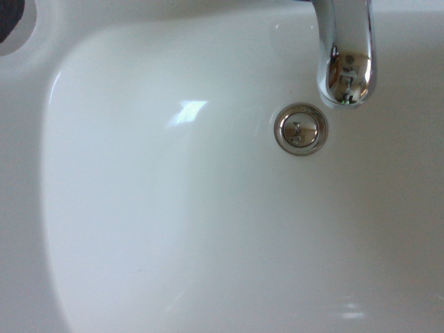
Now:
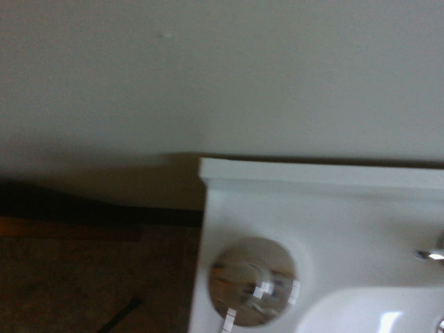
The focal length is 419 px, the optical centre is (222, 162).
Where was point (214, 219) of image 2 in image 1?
out of view
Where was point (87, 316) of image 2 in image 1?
out of view
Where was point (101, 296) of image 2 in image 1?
out of view
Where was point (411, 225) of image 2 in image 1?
out of view
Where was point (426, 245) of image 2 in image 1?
out of view
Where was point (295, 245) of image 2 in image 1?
out of view
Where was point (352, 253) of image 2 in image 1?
out of view
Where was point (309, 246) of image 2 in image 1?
out of view
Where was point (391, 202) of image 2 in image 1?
out of view
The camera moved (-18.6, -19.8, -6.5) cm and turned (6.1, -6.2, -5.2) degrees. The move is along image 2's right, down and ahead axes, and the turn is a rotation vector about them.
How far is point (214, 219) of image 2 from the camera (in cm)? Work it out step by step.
Match in image 1: out of view, so can't triangulate
Depth by eye: about 42.6 cm
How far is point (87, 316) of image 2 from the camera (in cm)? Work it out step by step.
Match in image 1: out of view, so can't triangulate
Depth by eye: about 133.7 cm
